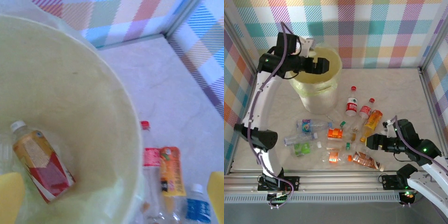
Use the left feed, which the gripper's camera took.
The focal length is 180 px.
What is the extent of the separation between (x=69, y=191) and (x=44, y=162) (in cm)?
7.5

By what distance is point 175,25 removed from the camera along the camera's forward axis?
764 millimetres

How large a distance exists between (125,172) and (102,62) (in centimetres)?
12.3

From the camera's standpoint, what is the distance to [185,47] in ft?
2.60

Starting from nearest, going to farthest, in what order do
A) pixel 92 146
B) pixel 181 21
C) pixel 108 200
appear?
pixel 108 200
pixel 92 146
pixel 181 21

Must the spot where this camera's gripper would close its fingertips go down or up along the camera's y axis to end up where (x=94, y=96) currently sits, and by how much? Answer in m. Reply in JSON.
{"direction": "up", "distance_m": 0.056}

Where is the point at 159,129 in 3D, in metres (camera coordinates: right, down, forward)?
(0.150, 0.056, 0.573)

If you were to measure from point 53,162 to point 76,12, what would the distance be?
1.204 ft

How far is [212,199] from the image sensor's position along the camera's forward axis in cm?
9.0

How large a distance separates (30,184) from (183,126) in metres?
0.48

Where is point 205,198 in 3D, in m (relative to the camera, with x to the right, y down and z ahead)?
(0.273, 0.253, 0.526)

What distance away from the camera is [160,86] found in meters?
0.65

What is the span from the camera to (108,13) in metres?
0.53

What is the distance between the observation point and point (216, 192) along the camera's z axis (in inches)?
3.37

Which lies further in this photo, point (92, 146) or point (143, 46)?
point (143, 46)

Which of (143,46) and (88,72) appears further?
(143,46)

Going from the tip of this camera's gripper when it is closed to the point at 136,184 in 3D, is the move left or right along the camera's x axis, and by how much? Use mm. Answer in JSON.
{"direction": "right", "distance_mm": 20}

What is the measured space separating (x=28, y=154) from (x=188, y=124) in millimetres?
500

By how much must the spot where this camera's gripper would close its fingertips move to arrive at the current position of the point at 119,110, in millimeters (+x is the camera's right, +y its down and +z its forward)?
(7, -37, 119)

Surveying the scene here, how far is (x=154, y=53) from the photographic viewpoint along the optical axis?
71.4cm

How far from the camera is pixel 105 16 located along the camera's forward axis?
1.733 ft

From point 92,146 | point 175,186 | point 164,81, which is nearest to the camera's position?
point 92,146

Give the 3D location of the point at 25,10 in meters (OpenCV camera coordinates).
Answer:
(-0.094, -0.110, 0.198)

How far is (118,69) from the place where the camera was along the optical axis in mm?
615

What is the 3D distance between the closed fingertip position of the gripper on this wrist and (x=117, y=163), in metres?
0.12

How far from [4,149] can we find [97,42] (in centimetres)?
43.4
